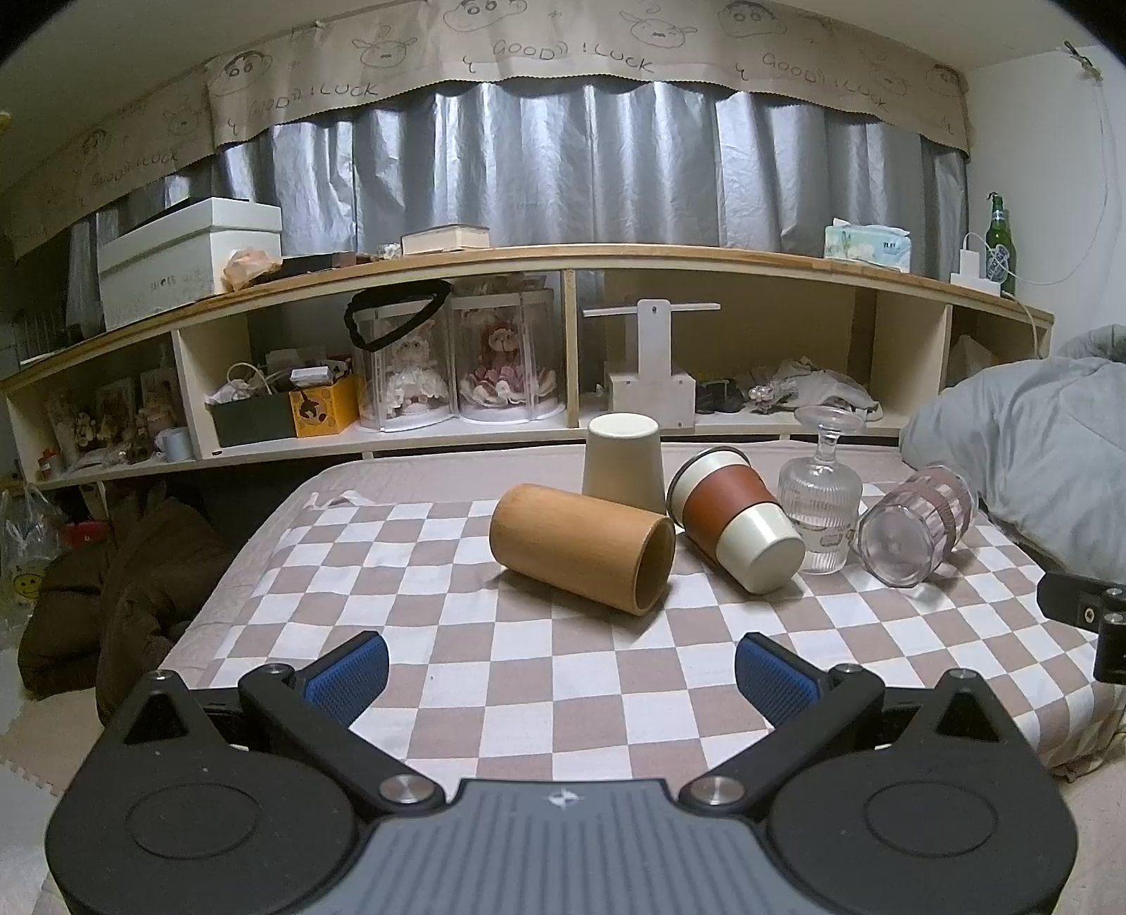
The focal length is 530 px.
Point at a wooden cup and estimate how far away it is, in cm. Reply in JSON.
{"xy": [599, 551], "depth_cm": 34.6}
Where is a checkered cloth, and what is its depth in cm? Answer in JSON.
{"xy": [514, 678], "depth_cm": 32.0}
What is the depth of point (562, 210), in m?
0.961
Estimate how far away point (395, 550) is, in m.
0.456
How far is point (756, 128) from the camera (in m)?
0.851
